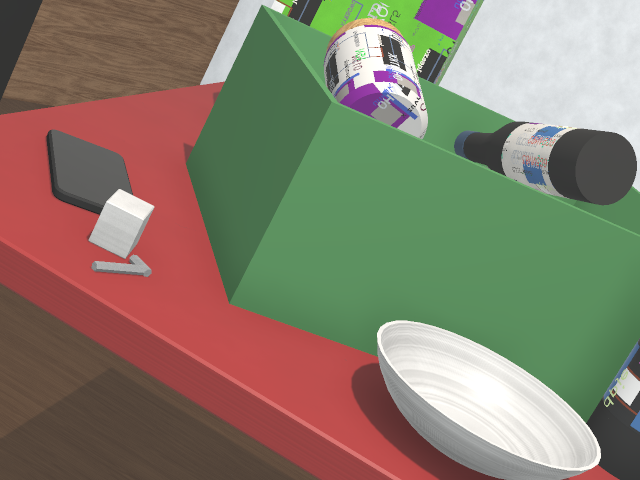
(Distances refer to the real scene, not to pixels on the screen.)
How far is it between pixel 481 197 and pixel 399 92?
109 mm

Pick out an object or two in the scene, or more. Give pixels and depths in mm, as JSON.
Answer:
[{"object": "bowl", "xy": [482, 406], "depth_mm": 922}, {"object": "hex key", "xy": [123, 268], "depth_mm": 848}]

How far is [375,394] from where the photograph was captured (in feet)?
2.86

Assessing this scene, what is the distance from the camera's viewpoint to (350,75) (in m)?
0.96

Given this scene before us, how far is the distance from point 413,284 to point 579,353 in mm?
162

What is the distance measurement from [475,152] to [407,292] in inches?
10.57

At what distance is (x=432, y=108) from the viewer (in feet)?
3.89

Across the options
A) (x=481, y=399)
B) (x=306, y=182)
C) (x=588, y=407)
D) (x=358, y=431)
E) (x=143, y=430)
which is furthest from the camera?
(x=143, y=430)

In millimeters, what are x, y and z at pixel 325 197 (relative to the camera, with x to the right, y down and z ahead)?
(4, -31, 876)

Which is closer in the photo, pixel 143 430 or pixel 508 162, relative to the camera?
pixel 508 162

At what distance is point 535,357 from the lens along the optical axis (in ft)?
3.19

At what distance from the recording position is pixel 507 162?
1.07 meters

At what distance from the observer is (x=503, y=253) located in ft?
3.04

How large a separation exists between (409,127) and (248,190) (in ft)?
0.45

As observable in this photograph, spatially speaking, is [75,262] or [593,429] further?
[593,429]

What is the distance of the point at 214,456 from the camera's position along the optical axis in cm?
248.0

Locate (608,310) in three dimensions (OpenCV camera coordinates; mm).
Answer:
(232, 57, 968)

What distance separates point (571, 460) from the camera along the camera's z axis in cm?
86.1
